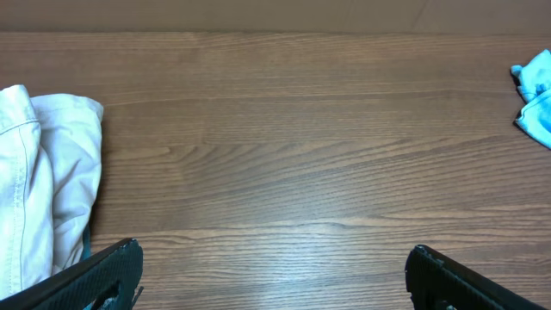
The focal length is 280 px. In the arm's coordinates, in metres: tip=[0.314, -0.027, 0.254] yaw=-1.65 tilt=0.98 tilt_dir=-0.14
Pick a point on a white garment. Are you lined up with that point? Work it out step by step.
White garment: at (50, 126)
Spot straight below the gripper: (255, 296)
Offset right in the picture ~ -0.259 m
Offset up in the picture ~ 0.178 m
Picture right, in the arm's axes = (cos(yaw), sin(yaw)) = (cos(-1.65), sin(-1.65)) = (-0.079, -0.997)
Picture up, in the arm's axes = (-sin(yaw), cos(yaw)) = (0.997, -0.079)
Move = offset right * picture right + offset up * picture up = -0.259 * (-0.079, -0.997) + 0.178 * (0.997, -0.079) = (0.198, 0.244) m
New position = tip + move = (0.314, -0.027) + (0.198, 0.244) = (0.512, 0.217) m
Distance to move = sqrt(0.198**2 + 0.244**2) = 0.314 m
Lined up (within 0.02 m)? 0.314 >= 0.02, so no
